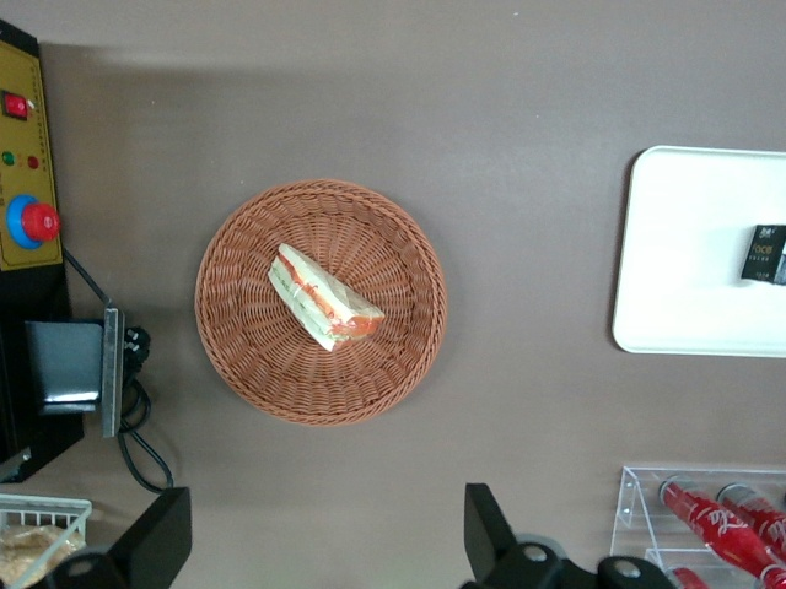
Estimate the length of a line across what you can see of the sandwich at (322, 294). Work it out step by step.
Physical size ≈ 6.8 cm
Edge pixels: (301, 323), (335, 277)
Size in pixels = √((335 − 301)² + (323 − 277)²) = 57 px
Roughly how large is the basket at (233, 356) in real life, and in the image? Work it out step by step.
Physical size ≈ 29.5 cm
Edge pixels: (199, 330), (443, 276)
Size in pixels = √((443 − 199)² + (330 − 276)²) = 250 px
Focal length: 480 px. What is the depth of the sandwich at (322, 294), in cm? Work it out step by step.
Distance from the camera = focal length × physical size ÷ size in pixels = 480 × 6.8 ÷ 57 = 57.3 cm
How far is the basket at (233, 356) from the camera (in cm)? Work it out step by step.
Distance from the camera = focal length × physical size ÷ size in pixels = 480 × 29.5 ÷ 250 = 56.6 cm
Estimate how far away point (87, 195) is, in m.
0.577
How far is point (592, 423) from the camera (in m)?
0.646
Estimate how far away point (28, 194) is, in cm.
51.4
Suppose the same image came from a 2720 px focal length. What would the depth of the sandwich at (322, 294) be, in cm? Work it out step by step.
Distance from the camera = focal length × physical size ÷ size in pixels = 2720 × 6.8 ÷ 57 = 324.5 cm
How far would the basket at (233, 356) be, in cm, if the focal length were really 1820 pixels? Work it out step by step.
Distance from the camera = focal length × physical size ÷ size in pixels = 1820 × 29.5 ÷ 250 = 214.8 cm
